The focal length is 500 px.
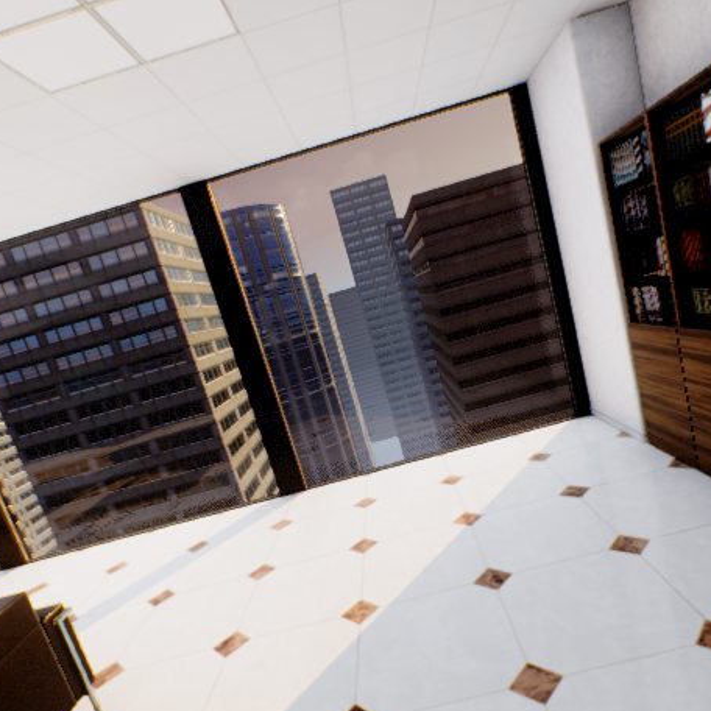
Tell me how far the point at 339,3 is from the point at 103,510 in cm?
7643

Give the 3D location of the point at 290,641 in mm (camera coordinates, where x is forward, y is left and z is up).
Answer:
(2561, 344, -1541)

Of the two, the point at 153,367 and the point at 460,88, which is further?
the point at 153,367

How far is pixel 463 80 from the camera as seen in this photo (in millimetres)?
3972

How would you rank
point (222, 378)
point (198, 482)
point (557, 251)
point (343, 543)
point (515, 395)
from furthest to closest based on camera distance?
1. point (222, 378)
2. point (198, 482)
3. point (515, 395)
4. point (557, 251)
5. point (343, 543)

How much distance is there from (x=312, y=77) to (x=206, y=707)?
3.53m

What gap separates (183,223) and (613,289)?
259 ft

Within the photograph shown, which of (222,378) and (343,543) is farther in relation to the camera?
(222,378)

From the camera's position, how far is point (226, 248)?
465cm

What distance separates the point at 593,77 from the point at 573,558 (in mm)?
3133

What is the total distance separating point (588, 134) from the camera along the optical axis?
353 cm

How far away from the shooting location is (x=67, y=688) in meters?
2.27

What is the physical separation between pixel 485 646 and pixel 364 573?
1.06 meters

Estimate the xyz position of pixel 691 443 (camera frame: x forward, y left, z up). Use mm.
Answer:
(3070, -2156, -575)

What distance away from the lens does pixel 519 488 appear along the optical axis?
3560 mm

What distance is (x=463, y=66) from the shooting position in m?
3.71

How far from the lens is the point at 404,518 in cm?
363

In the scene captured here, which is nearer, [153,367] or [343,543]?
[343,543]

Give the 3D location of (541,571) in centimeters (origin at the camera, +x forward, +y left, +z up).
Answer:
(253, -100, -116)

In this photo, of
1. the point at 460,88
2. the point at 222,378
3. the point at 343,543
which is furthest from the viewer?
the point at 222,378

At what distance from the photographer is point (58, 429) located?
217 feet

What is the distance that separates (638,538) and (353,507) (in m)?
2.21

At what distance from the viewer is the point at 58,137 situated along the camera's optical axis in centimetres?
313
